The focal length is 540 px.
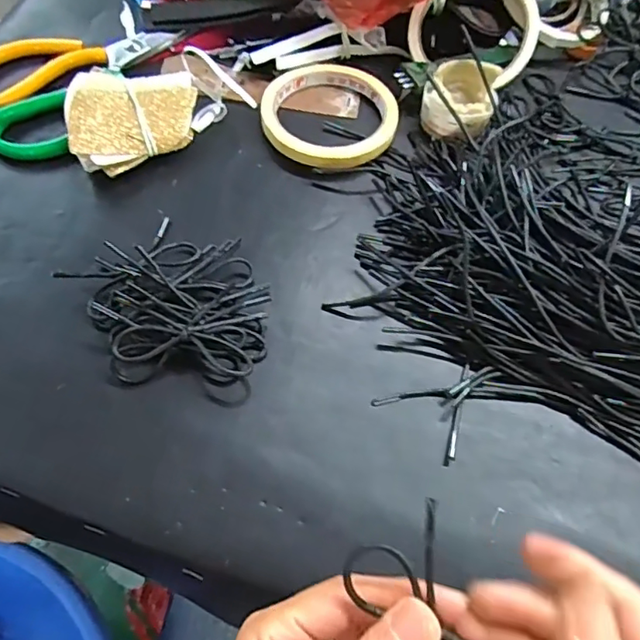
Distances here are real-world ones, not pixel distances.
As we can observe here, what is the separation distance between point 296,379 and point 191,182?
0.155 meters

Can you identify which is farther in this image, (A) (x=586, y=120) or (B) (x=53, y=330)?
(A) (x=586, y=120)

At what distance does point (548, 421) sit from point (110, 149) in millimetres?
308

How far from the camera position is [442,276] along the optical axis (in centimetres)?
31.0

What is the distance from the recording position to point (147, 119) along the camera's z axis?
350 mm

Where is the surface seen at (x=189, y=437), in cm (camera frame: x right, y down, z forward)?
(-6.8, 6.2, 28.3)

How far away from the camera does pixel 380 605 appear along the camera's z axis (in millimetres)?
195

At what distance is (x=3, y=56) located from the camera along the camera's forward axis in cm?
38.0

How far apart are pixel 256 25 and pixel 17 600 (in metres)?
0.508

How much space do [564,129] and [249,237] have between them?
0.771 ft

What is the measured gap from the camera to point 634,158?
37.7cm

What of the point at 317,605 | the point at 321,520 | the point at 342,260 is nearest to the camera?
the point at 317,605

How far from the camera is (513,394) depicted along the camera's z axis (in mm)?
303

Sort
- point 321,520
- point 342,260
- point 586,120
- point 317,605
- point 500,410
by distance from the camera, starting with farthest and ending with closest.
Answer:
point 586,120 > point 342,260 > point 500,410 > point 321,520 > point 317,605

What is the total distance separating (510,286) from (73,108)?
0.290 metres

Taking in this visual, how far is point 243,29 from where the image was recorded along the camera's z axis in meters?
0.412

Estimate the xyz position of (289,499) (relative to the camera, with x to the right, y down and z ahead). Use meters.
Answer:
(-0.015, 0.089, 0.268)

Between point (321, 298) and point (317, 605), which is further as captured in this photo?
point (321, 298)

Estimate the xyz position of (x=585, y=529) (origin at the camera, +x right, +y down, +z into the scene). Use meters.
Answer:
(0.132, 0.105, 0.269)

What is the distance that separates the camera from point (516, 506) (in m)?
0.274

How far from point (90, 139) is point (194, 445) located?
20.2 centimetres

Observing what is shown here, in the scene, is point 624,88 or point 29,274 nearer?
point 29,274

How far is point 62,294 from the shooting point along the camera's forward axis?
31.6cm
